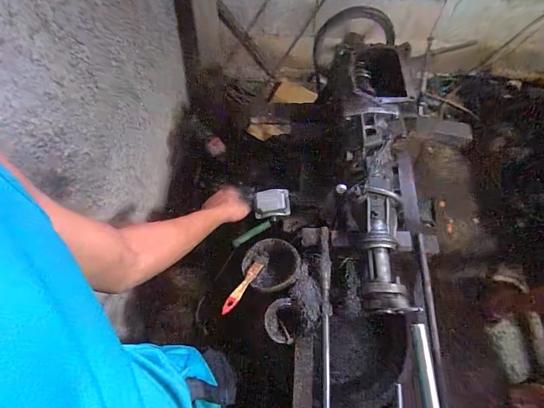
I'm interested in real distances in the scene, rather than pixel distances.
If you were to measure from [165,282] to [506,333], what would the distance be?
132.6cm

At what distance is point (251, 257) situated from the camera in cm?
70.8

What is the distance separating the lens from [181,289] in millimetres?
711

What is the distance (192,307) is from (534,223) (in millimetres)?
1382

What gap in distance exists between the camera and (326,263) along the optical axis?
25.37 inches

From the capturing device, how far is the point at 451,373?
129.8cm

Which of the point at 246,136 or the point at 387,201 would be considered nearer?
the point at 387,201

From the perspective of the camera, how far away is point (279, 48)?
152.8cm

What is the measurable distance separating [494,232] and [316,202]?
1050 millimetres

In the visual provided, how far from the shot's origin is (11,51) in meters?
0.65

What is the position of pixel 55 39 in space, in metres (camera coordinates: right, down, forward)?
(-0.540, -0.409, 0.774)

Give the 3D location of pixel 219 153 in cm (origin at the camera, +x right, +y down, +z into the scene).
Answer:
(-25.9, -24.6, 151.9)

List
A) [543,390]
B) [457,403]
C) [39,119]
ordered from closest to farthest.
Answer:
[39,119], [543,390], [457,403]

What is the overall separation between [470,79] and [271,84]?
3.410 feet

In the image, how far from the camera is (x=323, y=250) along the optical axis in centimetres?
65.9

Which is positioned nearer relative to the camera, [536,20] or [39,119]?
[39,119]

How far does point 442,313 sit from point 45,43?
5.540ft

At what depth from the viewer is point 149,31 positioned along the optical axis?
1204 millimetres

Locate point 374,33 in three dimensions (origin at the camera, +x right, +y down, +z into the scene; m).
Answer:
(0.306, -0.505, 0.921)

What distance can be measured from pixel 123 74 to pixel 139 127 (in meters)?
0.20

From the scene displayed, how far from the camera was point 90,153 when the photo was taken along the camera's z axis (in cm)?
92.3

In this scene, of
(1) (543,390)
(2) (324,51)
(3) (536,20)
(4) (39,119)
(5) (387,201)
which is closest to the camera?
(5) (387,201)

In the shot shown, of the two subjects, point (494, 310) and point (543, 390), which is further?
point (494, 310)
